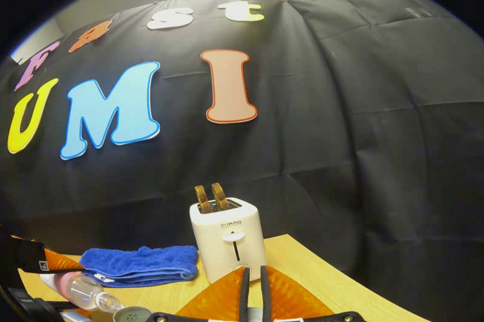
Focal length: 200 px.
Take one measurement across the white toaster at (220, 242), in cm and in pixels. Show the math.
Actual span ≈ 11.7 cm
Edge pixels: (197, 247), (262, 234)
Apparent span = √((262 − 197)² + (247 − 234)²) = 66 px
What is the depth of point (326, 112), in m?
0.534
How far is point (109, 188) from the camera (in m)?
0.435
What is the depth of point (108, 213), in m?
0.438
